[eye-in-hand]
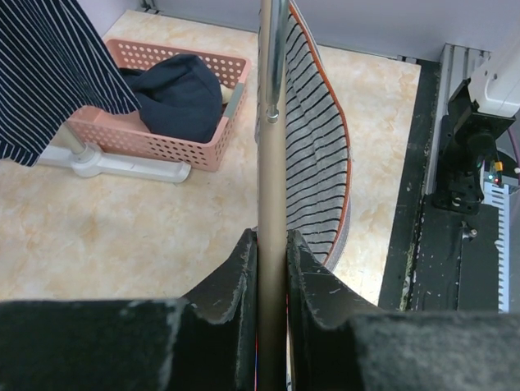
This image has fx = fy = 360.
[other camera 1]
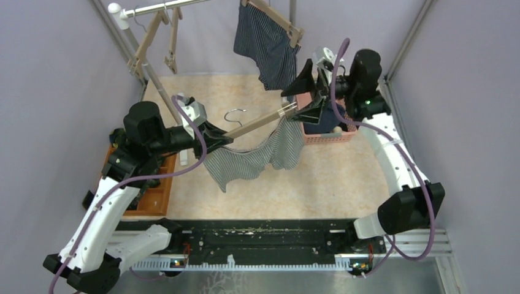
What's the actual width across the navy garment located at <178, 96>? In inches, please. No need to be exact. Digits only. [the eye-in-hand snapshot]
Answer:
5
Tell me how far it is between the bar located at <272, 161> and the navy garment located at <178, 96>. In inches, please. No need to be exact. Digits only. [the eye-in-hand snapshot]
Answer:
20
